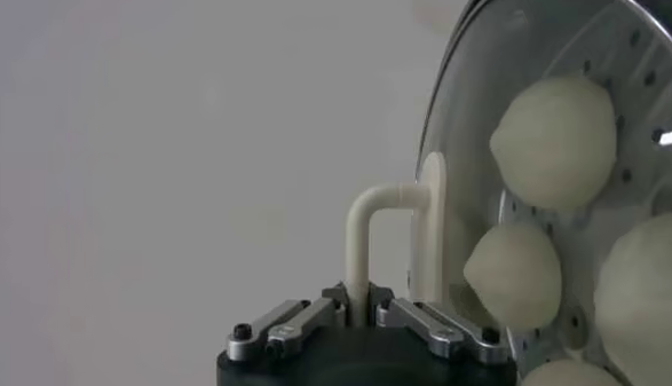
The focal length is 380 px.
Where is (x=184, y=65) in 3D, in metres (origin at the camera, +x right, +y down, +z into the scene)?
(-0.217, -0.182, 0.543)

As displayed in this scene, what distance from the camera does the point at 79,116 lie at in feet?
1.746

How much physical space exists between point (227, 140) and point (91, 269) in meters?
0.252

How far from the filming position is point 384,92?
1.792 ft

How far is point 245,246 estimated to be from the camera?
0.516 m

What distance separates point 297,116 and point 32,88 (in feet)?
1.238

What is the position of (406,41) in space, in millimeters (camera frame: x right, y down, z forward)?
(104, -221, 551)

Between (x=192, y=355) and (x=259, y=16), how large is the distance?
0.484 metres

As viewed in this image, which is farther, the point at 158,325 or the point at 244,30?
the point at 244,30

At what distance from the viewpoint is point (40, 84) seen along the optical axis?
0.539 m

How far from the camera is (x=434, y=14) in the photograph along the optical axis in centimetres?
55.4

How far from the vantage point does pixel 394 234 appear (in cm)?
54.0

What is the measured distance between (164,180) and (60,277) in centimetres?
18.9

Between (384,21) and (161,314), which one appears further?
(384,21)

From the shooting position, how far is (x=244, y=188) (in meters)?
0.524

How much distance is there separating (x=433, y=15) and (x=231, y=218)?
41.3cm

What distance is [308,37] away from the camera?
551 mm

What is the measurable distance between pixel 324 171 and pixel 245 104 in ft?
0.482

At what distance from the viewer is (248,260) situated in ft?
1.689

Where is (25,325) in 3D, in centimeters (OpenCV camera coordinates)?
(-41.2, 17.6, 49.9)
